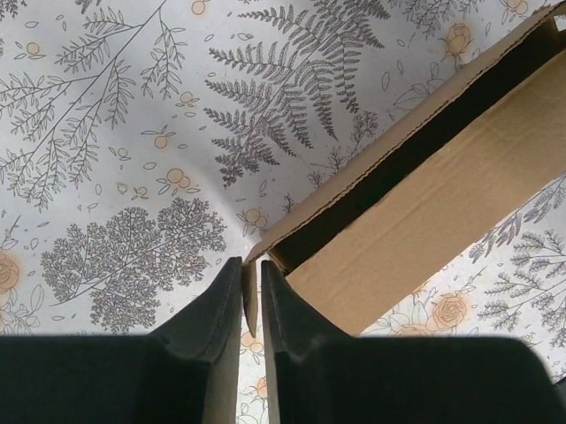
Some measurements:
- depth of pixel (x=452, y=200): 18.3 cm
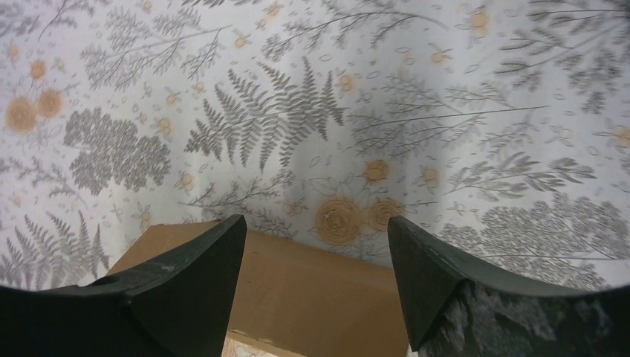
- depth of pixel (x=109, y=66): 32.6 cm
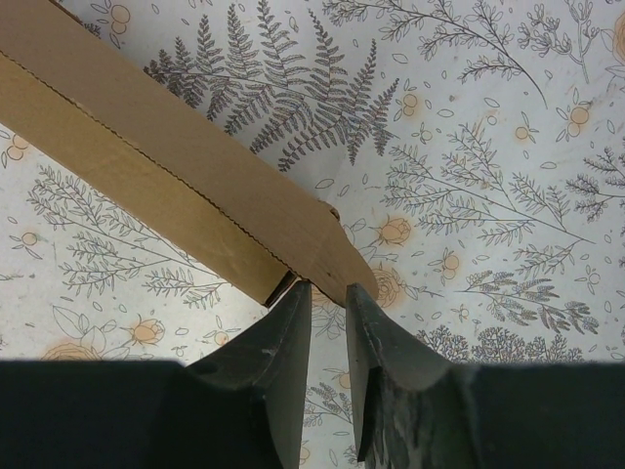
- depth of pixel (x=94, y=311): 27.1 cm
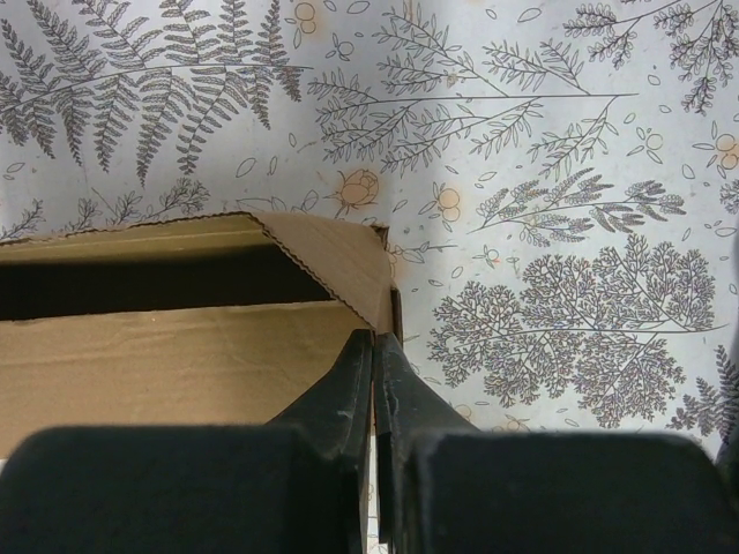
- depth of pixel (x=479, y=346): 26.4 cm
